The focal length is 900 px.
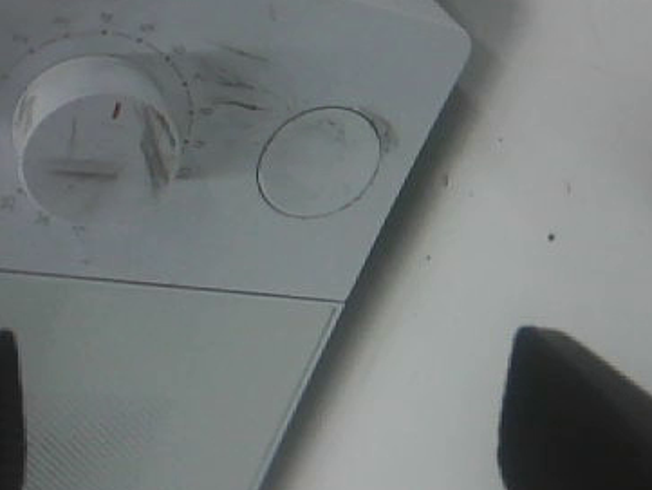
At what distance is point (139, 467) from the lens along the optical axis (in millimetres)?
296

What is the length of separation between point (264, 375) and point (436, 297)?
0.06m

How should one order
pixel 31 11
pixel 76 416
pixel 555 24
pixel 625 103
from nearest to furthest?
1. pixel 31 11
2. pixel 625 103
3. pixel 555 24
4. pixel 76 416

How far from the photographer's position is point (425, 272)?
27.7cm

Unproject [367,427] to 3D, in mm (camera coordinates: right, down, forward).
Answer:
(13, 57, 295)

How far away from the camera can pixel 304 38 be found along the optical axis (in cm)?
22.1

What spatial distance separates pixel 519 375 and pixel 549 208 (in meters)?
0.12

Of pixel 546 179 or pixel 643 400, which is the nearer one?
pixel 643 400

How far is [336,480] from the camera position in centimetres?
30.8

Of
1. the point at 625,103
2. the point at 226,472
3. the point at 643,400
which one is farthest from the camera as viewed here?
the point at 226,472

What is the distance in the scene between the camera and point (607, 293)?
0.21m

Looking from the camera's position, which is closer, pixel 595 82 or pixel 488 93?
pixel 595 82

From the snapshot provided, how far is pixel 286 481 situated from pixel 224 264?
115 mm

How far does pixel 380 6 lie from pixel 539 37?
4.8cm

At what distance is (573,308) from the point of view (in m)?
0.22

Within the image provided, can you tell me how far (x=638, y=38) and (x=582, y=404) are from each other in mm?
140

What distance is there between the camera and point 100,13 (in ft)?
0.65

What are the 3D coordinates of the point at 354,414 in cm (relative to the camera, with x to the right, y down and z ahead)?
(0.9, 5.5, 30.2)

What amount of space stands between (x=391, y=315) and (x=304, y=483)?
7.6cm

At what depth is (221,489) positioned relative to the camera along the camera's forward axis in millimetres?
315

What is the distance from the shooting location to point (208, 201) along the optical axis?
9.44 inches

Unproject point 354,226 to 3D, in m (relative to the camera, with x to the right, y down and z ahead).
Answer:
(0.008, -0.005, 0.263)

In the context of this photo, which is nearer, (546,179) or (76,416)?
(546,179)
